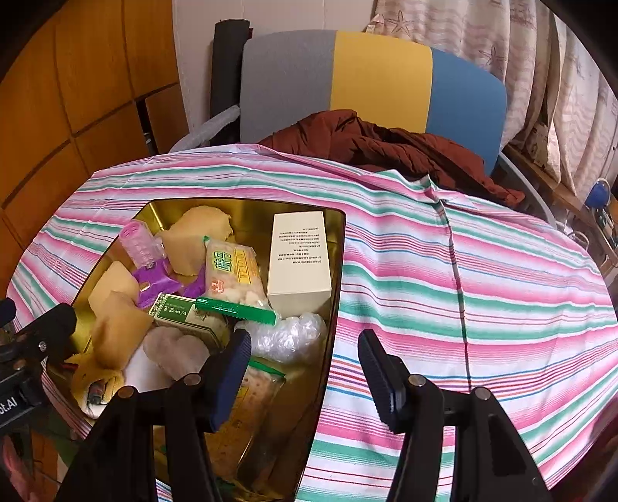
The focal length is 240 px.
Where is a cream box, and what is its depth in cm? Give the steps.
Position in the image: (299, 258)
Edge pixels: (268, 266), (329, 262)
Span in pixels = √((329 - 268)² + (266 - 262)²) = 61 px
Real span ≈ 5.0 cm
Depth = focal length × real span / span in pixels = 240 × 5.0 / 61 = 19.7 cm
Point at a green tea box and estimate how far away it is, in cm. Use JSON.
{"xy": [185, 312], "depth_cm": 18.9}
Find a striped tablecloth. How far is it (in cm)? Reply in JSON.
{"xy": [483, 278], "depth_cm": 25.8}
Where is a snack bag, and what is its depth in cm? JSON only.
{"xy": [231, 274], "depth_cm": 19.1}
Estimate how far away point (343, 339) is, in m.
0.21
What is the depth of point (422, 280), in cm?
24.8
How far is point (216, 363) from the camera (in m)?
0.08
